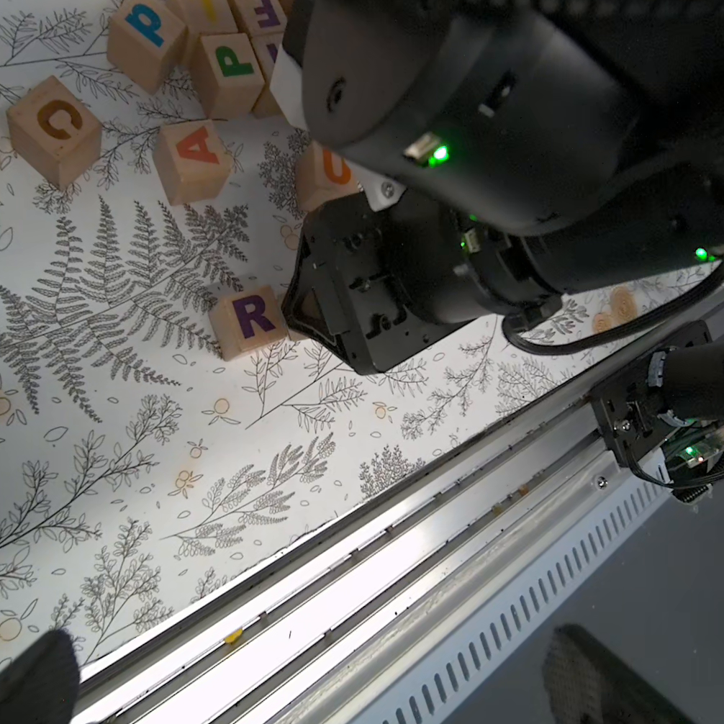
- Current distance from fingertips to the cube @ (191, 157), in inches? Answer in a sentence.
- The gap from the gripper tips to the cube @ (191, 157) is around 9.1 in.
